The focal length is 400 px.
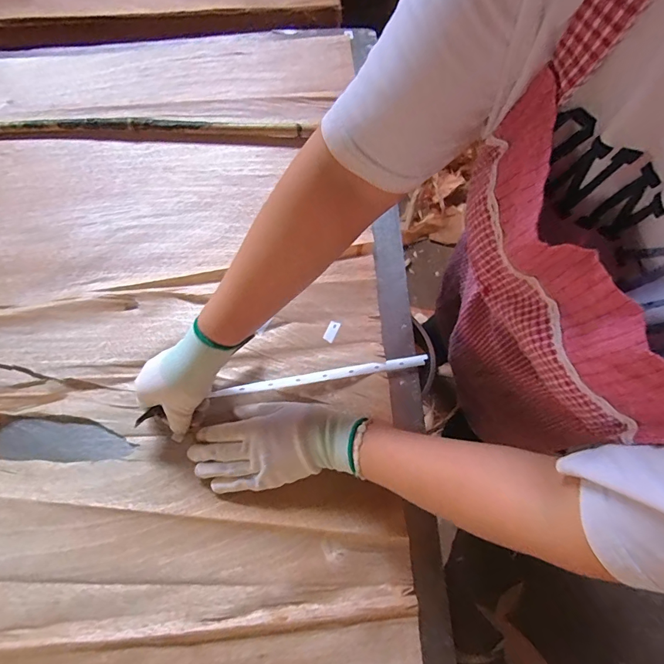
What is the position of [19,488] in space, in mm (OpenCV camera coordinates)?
(-346, 174, 442)

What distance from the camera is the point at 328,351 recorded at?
19.92 inches

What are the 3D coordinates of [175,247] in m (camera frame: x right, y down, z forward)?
(-0.215, -0.116, 0.547)

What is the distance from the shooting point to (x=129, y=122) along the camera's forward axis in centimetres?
60.3

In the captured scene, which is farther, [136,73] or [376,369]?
[136,73]

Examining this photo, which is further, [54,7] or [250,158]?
[54,7]

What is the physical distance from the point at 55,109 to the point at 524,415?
0.846 metres

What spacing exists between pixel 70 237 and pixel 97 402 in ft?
0.786

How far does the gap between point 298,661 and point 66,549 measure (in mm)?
268

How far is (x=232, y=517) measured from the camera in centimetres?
43.2

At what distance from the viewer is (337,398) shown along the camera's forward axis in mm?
485

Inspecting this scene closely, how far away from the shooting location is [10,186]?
1.907 feet

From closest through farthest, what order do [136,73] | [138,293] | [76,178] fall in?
[138,293] < [76,178] < [136,73]

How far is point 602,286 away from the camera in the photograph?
222mm

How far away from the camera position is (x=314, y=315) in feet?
1.706

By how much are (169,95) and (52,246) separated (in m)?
0.299

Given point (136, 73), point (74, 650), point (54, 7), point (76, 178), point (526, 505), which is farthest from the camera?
point (54, 7)

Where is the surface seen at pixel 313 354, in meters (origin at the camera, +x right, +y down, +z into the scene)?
(-0.023, 0.028, 0.503)

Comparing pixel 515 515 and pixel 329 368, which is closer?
pixel 515 515

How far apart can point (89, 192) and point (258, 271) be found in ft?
1.319

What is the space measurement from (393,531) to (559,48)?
1.404 feet

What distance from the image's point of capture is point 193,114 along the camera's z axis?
61.5cm

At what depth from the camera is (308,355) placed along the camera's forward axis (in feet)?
1.647
